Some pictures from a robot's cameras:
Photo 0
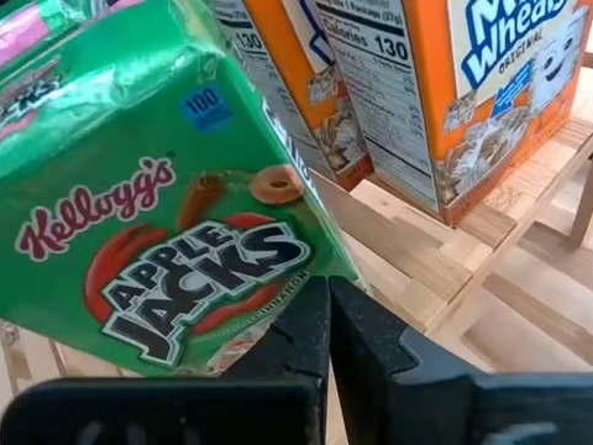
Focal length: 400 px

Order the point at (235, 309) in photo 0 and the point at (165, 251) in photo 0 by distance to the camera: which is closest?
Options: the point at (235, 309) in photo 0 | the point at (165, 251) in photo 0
the point at (165, 251) in photo 0
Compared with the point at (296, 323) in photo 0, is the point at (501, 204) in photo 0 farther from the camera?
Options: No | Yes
Yes
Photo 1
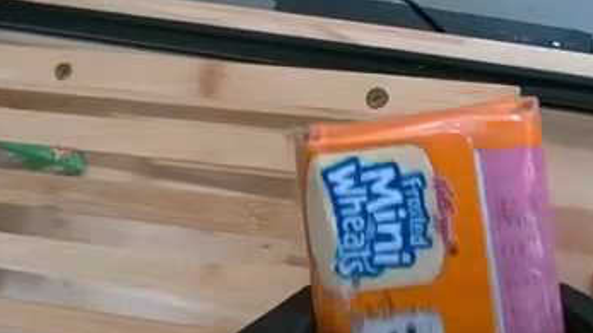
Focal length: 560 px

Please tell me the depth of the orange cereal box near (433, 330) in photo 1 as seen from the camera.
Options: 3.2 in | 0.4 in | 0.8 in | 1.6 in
3.2 in
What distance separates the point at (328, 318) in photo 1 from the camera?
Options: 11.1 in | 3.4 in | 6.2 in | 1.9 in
3.4 in
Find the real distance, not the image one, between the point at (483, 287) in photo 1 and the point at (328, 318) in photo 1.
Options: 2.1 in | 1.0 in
1.0 in
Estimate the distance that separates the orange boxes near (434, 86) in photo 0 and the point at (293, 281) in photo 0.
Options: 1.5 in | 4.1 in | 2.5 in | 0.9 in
2.5 in
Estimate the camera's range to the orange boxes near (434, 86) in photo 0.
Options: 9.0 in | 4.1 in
4.1 in
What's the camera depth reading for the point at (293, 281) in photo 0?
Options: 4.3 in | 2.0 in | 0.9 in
4.3 in
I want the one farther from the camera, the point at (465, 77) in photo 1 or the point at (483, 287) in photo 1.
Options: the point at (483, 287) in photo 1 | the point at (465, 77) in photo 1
the point at (465, 77) in photo 1
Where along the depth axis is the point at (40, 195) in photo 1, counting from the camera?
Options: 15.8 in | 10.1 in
10.1 in
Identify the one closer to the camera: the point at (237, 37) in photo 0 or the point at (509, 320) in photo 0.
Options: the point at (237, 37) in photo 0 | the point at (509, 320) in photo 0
the point at (237, 37) in photo 0
